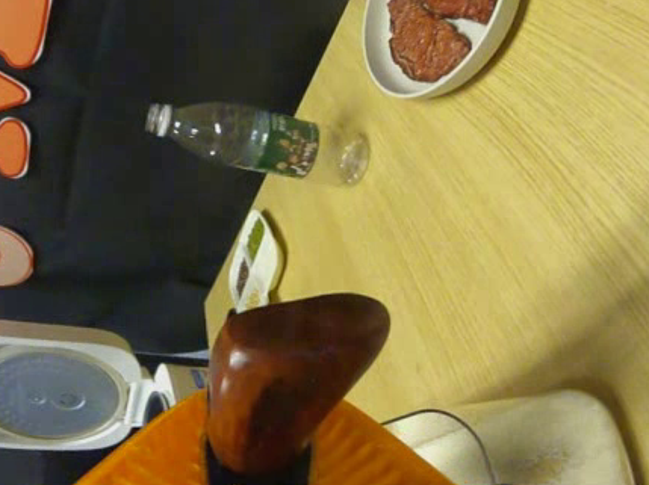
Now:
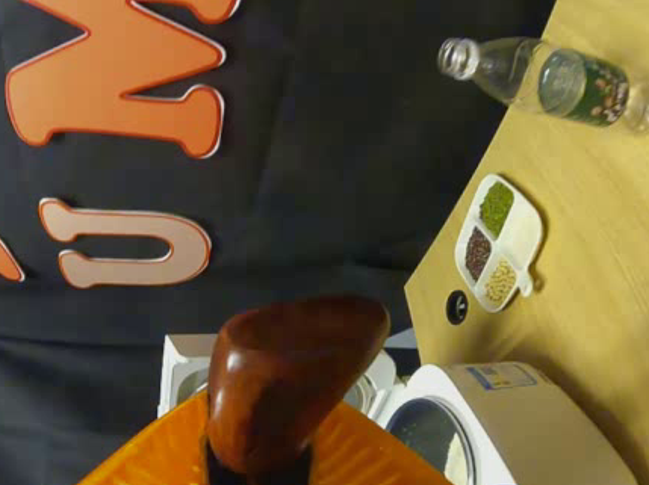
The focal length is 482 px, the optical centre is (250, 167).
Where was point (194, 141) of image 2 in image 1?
[6, 163]
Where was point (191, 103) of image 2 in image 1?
[3, 132]
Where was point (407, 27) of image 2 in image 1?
[183, 77]
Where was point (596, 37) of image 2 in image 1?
[338, 95]
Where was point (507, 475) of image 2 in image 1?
hidden
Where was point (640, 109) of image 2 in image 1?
[350, 163]
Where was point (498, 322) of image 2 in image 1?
hidden
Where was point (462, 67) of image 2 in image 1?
[159, 127]
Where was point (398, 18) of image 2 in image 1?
[175, 69]
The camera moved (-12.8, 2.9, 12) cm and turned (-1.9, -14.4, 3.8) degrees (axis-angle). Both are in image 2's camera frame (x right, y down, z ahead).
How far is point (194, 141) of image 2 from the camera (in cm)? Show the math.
Same point in image 1: (6, 163)
Lens distortion: too large to triangulate
Estimated depth ~ 65.7 cm
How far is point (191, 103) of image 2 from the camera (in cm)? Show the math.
Same point in image 1: (3, 132)
Lens distortion: too large to triangulate
Estimated depth ~ 61.4 cm
